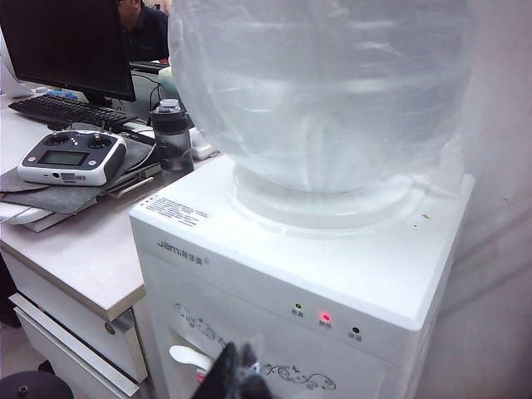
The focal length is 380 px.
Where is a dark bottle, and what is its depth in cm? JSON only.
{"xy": [171, 138], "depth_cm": 75.9}
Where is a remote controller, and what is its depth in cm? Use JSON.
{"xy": [70, 155], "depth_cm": 74.2}
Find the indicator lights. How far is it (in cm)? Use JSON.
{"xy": [324, 317], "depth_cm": 29.6}
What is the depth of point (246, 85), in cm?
27.4
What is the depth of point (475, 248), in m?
0.52
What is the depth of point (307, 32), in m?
0.24
